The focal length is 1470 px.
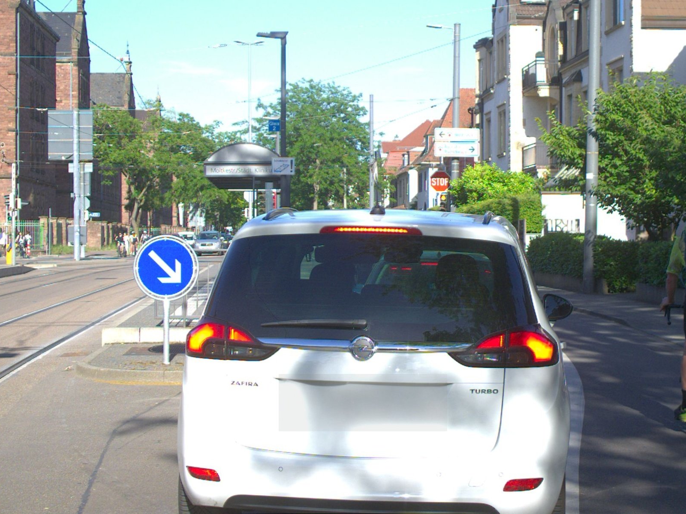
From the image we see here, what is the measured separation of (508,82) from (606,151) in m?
37.1

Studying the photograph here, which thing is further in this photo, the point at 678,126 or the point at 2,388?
the point at 678,126

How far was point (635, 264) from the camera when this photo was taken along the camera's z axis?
34044 millimetres

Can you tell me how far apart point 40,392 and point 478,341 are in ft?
27.9

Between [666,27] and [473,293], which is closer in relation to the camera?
[473,293]

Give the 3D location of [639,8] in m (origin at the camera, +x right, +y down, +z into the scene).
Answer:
(10.17, -8.48, 50.43)

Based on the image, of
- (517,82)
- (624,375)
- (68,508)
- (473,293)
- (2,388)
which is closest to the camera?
(473,293)

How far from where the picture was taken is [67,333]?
71.7 ft

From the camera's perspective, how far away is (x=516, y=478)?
620 centimetres

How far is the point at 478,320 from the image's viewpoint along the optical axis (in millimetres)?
6217

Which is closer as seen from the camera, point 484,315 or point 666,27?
point 484,315

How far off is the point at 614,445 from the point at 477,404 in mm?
5059

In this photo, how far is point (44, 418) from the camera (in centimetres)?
1189

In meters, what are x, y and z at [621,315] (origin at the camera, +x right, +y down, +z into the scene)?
(5.08, 1.06, 26.73)

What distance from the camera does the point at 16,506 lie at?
8.14 m

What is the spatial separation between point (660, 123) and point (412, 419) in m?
32.3

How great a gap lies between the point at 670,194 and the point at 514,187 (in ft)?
75.4

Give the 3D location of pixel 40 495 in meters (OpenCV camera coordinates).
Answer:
(-1.74, 1.36, 8.45)

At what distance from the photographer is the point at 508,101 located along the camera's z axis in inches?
2802

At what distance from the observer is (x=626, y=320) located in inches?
1032

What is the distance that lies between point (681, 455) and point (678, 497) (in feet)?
6.45

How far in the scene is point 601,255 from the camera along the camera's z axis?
34.6m

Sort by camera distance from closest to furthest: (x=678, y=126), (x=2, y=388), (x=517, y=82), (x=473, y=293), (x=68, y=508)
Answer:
1. (x=473, y=293)
2. (x=68, y=508)
3. (x=2, y=388)
4. (x=678, y=126)
5. (x=517, y=82)
